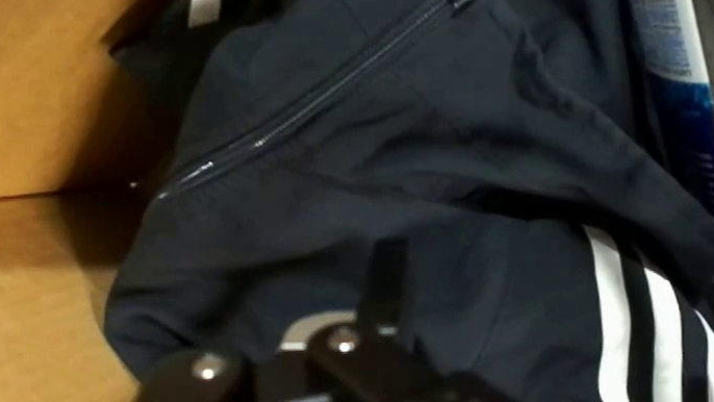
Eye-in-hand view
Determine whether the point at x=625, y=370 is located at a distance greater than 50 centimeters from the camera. No
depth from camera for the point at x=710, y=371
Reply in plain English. From the lens, the point at x=710, y=371 is about 23.8 centimeters away.
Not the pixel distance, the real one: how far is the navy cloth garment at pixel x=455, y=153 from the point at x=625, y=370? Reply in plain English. Straight-line distance, the navy cloth garment at pixel x=455, y=153 to the point at x=625, y=370: 8.9 centimeters.
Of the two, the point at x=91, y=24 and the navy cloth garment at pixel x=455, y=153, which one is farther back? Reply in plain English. Of the point at x=91, y=24 and the navy cloth garment at pixel x=455, y=153, the one with the larger depth is the point at x=91, y=24.
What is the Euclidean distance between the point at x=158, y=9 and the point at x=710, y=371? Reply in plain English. The actual distance between the point at x=158, y=9 and the point at x=710, y=371 is close to 23.5 centimeters.
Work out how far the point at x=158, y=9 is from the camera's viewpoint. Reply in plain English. Along the camera's viewing axis, the point at x=158, y=9 is 29.8 centimeters out.
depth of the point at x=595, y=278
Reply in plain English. The distance between the lens and the point at x=595, y=278 is 24.3 centimeters.
